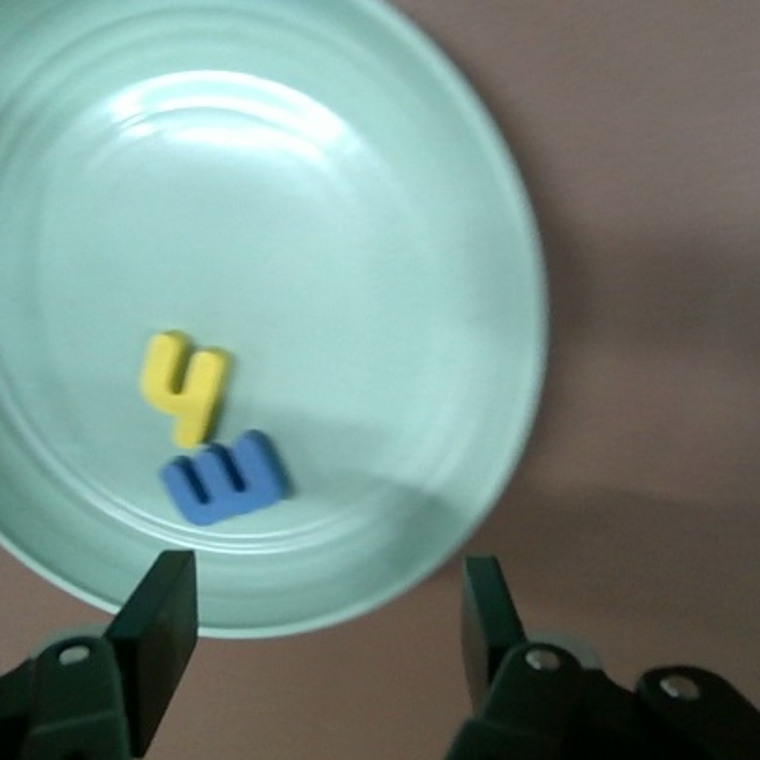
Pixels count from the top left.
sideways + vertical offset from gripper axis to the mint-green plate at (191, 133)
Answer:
left by 4.3 centimeters; up by 11.7 centimeters
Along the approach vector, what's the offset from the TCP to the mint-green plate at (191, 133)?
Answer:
~5.9 centimeters
